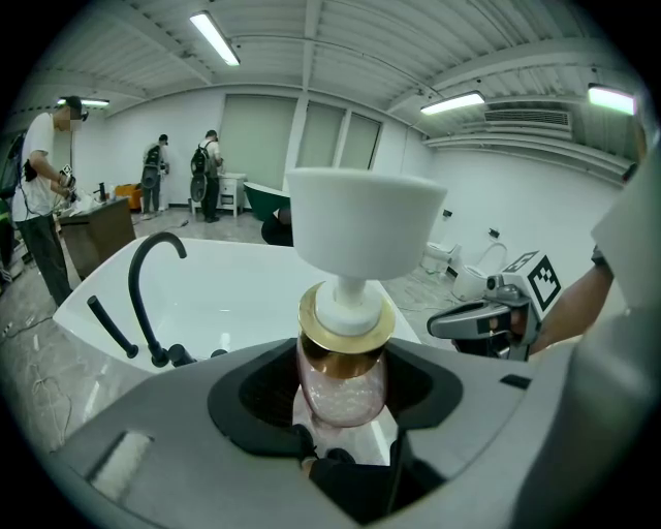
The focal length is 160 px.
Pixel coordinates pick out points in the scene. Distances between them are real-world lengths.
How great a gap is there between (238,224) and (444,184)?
4327mm

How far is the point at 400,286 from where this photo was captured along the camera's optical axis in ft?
6.206

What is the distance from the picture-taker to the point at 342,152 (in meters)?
2.932

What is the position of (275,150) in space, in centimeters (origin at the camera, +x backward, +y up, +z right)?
(-271.6, 232.3, -116.2)

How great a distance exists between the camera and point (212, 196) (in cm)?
222.1

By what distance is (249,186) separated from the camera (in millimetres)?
2465

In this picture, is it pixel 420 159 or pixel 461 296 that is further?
pixel 420 159

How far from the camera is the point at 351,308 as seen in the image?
7.2 centimetres

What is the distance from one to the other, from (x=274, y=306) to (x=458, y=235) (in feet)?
11.172

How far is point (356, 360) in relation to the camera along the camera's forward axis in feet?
0.241

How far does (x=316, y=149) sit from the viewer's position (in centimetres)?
290.4

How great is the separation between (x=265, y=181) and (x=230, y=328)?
10.291ft

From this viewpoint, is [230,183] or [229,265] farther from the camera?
[230,183]

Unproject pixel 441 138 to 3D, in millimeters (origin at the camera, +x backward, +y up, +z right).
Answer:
(-2372, 2622, 2325)

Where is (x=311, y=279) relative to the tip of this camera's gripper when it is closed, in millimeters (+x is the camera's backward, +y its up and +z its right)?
(-869, -54, -136)

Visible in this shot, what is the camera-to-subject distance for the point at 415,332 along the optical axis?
127.4cm

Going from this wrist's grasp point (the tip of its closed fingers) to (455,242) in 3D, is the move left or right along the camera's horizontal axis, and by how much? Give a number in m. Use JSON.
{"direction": "right", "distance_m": 2.468}

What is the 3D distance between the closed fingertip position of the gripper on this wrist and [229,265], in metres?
0.928

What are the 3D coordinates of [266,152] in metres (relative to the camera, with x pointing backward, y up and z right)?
(-2.697, 2.279, -1.332)

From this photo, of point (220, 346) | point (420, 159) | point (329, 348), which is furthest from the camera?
point (420, 159)

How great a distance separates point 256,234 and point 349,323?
101.73 inches

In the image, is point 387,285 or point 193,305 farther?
point 387,285

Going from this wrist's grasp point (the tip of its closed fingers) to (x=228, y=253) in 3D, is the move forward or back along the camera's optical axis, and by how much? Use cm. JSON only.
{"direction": "forward", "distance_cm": 68.2}

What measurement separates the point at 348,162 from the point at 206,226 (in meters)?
3.103

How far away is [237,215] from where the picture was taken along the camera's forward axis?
109.72 inches

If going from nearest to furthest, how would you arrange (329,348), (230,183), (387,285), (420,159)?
1. (329,348)
2. (387,285)
3. (230,183)
4. (420,159)

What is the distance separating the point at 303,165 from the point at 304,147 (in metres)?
0.401
